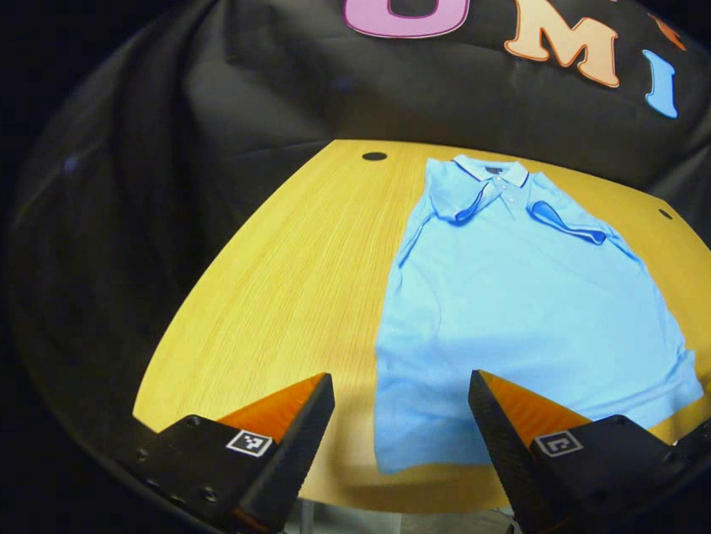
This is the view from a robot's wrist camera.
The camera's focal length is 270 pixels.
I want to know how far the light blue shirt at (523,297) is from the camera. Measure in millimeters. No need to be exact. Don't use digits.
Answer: Two hundred thirty-five millimetres
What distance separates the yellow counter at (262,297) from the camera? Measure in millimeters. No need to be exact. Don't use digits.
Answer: Two hundred fifty-nine millimetres
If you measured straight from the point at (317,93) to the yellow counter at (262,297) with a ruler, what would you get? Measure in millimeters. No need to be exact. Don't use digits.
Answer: Five hundred sixty-one millimetres
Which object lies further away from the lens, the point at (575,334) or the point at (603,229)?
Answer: The point at (603,229)
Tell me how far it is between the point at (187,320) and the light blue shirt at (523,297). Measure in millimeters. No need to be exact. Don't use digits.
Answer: Three hundred fifty-three millimetres
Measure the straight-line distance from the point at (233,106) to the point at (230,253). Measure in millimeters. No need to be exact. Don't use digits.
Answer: Five hundred six millimetres
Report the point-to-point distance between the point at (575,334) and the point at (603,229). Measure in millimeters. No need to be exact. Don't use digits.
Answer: Two hundred forty-seven millimetres
